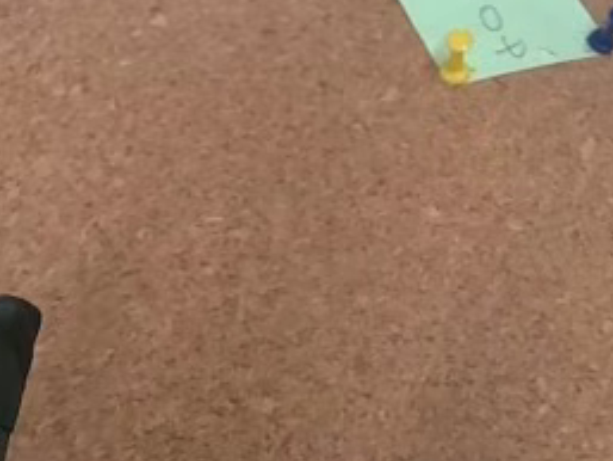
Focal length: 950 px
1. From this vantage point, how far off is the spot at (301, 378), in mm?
Estimated at 182 mm.
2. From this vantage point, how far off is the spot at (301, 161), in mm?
Estimated at 214 mm.
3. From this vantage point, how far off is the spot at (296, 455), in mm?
Estimated at 173 mm.
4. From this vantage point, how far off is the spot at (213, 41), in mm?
Estimated at 234 mm.
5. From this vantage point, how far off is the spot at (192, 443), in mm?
Estimated at 171 mm.
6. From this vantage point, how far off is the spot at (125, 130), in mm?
Estimated at 213 mm.
